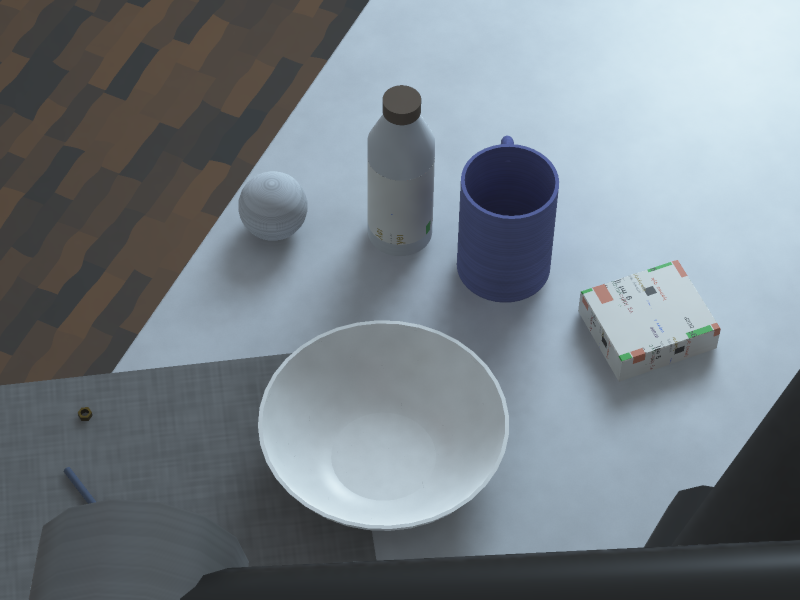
Q: In three-dimensional space, how far apart are the bowl at (383, 425) and the mug at (504, 242)?
(1) 30 cm
(2) 17 cm
A: 2
Q: Could you tell me how far apart the ball at (272, 206) and the box at (648, 320) really are?
(1) 31 cm
(2) 51 cm
A: 1
Q: Range to the bowl at (383, 425)?
(1) 165 cm
(2) 235 cm
(3) 116 cm
A: 1
Q: From where this photo was taken, how far away is the box at (648, 320)?
(1) 245 cm
(2) 357 cm
(3) 116 cm
(4) 169 cm
A: 4
Q: How much distance separates the camera from the mug at (504, 242)?
(1) 93 cm
(2) 167 cm
(3) 299 cm
A: 2
Q: what is distance of the ball at (272, 206) to the camera
(1) 97 cm
(2) 172 cm
(3) 54 cm
A: 2
